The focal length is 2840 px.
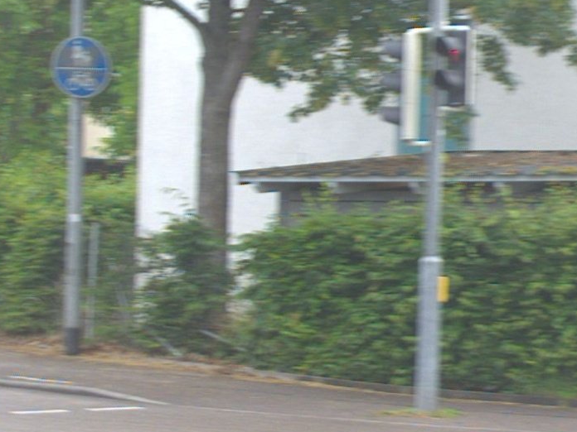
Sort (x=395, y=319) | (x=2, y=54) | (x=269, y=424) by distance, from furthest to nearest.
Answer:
(x=2, y=54)
(x=395, y=319)
(x=269, y=424)

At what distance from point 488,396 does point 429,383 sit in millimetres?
743

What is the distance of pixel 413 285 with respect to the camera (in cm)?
2502

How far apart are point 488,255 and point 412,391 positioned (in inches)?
52.7

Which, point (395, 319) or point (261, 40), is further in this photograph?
point (261, 40)

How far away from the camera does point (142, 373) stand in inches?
1016

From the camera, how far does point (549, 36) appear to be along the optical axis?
26.7 meters

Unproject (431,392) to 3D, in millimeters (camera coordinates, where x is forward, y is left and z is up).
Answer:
(24436, -1229, -1512)

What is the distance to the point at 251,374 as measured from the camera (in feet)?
84.2

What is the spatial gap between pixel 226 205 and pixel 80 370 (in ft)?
10.6

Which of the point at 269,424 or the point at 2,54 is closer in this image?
the point at 269,424

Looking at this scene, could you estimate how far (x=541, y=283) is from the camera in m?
24.0

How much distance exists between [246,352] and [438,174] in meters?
2.56

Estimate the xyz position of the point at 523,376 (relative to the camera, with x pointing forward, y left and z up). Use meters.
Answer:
(23.89, -1.98, -1.34)

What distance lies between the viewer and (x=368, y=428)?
21.7 meters

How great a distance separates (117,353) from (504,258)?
16.4ft

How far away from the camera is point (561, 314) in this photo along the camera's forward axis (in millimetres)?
23784

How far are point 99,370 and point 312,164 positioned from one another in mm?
8735

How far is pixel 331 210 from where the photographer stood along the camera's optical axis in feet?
93.4

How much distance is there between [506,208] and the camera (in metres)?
24.4

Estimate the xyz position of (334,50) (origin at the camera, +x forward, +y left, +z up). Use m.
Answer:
(28.98, -0.47, 1.69)

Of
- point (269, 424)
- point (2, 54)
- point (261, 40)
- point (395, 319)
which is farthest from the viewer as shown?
point (2, 54)
